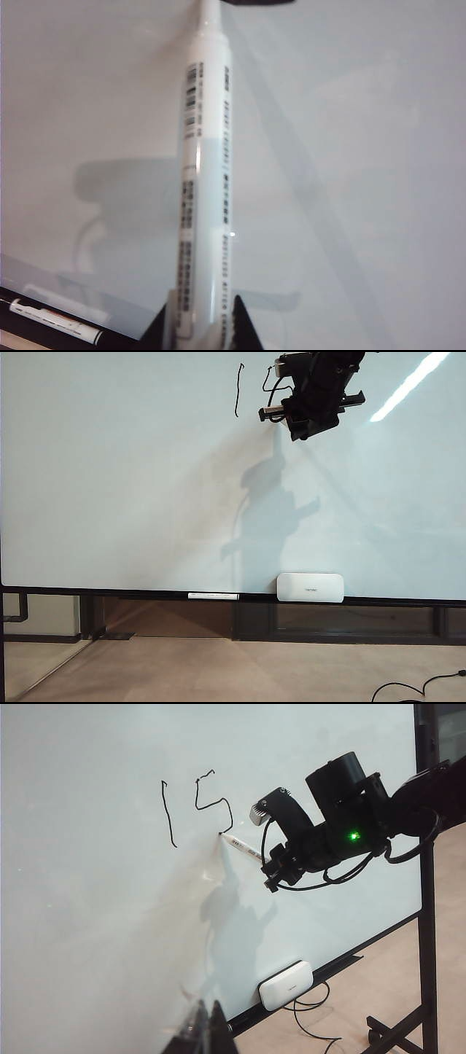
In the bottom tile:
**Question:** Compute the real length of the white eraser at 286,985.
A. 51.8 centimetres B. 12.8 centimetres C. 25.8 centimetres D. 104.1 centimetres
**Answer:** B. 12.8 centimetres

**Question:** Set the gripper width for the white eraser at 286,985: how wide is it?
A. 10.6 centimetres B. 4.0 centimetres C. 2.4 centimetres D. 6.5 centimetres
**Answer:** D. 6.5 centimetres

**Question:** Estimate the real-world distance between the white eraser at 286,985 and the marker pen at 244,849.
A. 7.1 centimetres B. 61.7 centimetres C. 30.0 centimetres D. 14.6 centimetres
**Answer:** C. 30.0 centimetres

